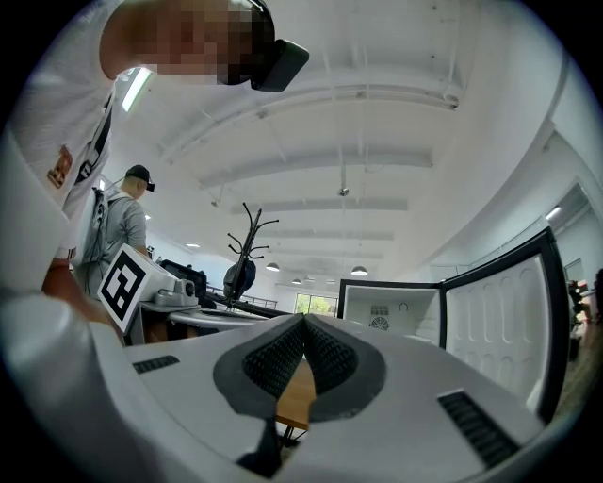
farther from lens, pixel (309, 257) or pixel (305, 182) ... pixel (309, 257)
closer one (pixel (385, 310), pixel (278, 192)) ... pixel (385, 310)
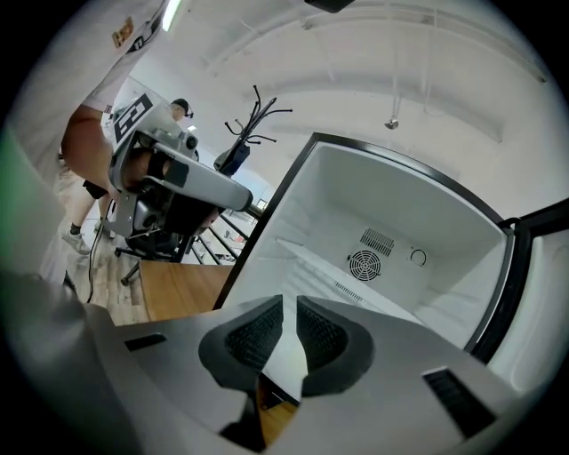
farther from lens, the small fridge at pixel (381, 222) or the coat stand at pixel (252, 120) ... coat stand
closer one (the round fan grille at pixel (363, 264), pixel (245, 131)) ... round fan grille at pixel (363, 264)
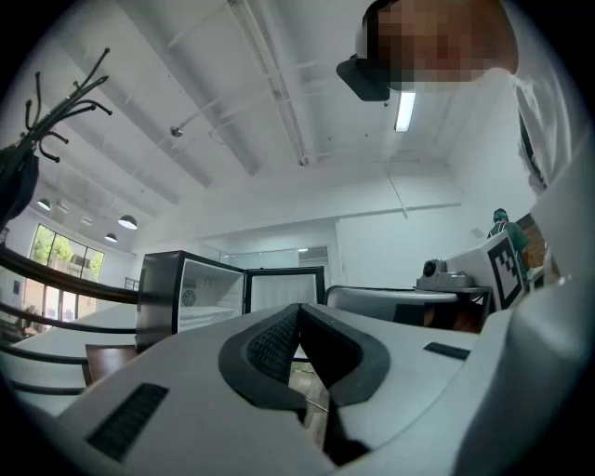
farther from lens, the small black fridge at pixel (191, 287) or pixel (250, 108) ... pixel (250, 108)
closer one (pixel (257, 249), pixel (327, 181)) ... pixel (327, 181)
